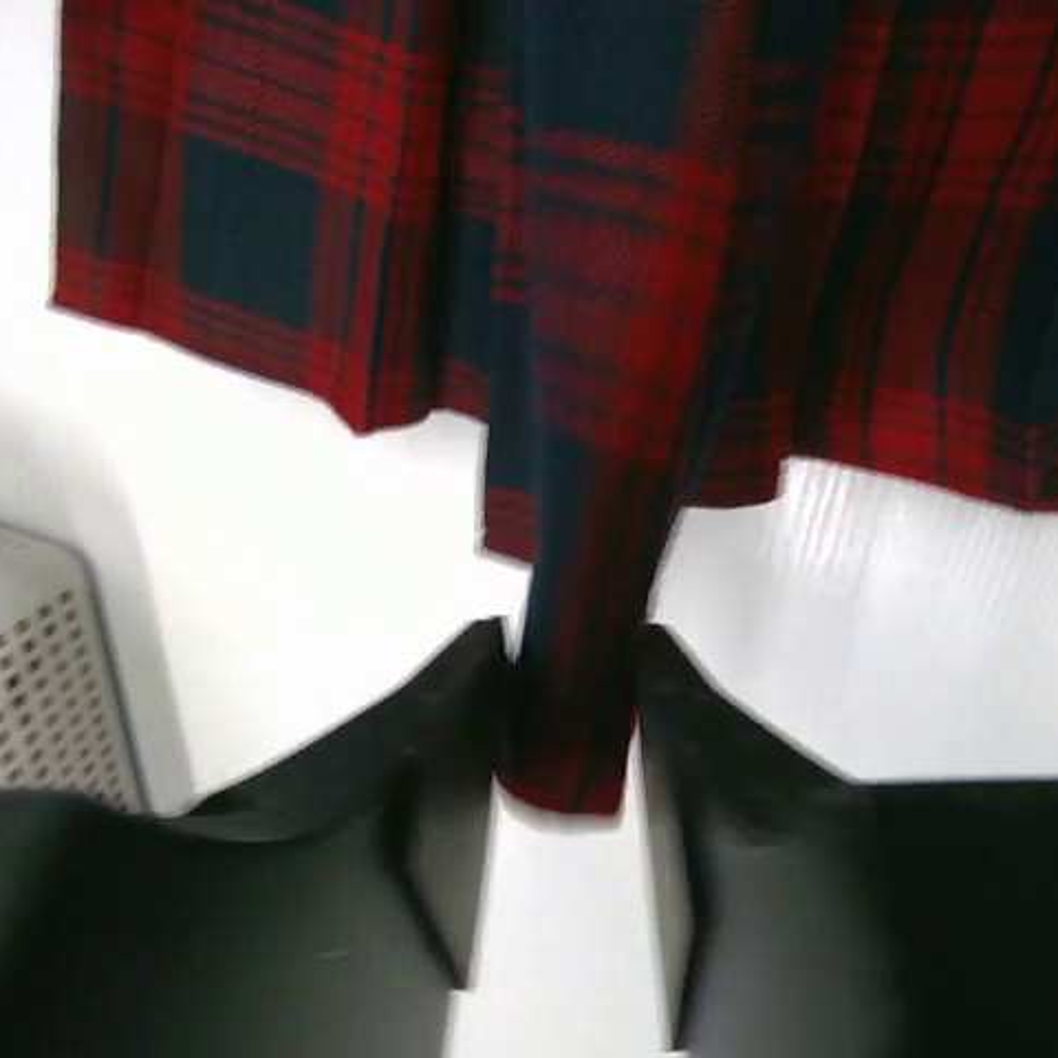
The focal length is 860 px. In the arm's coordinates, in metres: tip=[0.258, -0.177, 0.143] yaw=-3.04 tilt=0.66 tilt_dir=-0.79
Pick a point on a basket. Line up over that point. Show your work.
Basket: pixel (12, 686)
Going straight down, the gripper lands at: (564, 627)
Error right in the picture ~ -0.316 m
Error up in the picture ~ -0.134 m
Picture right, in the arm's axes = (cos(yaw), sin(yaw)) = (cos(-3.04), sin(-3.04)) = (-0.995, -0.101)
Picture up, in the arm's axes = (-sin(yaw), cos(yaw)) = (0.101, -0.995)
Move = error right * picture right + error up * picture up = -0.316 * (-0.995, -0.101) + (-0.134) * (0.101, -0.995) = (0.301, 0.165) m
New position = tip + move = (0.258, -0.177) + (0.301, 0.165) = (0.559, -0.012) m
Length of the move = sqrt(0.301**2 + 0.165**2) = 0.343 m
Lined up already (within 0.02 m)? 0.343 >= 0.02, so no
